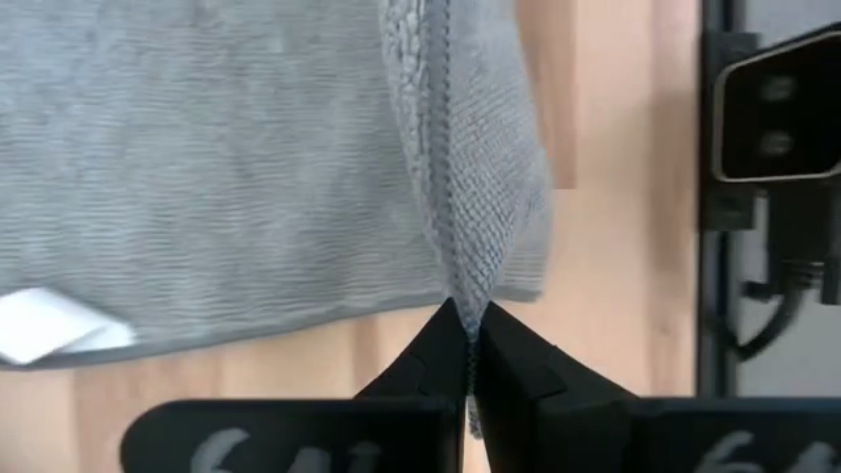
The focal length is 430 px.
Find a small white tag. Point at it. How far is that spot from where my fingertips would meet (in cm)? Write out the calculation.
Where the fingertips would meet: pixel (464, 315), depth: about 11.0 cm
Small white tag: pixel (50, 323), depth: about 13.0 cm
Forward = object depth - fingertip depth = 13.0 - 11.0 = 2.0 cm
Right of the fingertips: about -12.6 cm
Down from the fingertips: about 0.7 cm
Total distance = sqrt(forward^2 + right^2 + down^2) = sqrt(2.0^2 + (-12.6)^2 + 0.7^2) = 12.8 cm
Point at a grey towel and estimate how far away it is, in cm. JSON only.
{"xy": [214, 126], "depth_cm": 13.9}
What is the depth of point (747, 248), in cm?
17.3
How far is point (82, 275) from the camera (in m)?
0.13
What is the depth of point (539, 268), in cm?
16.2
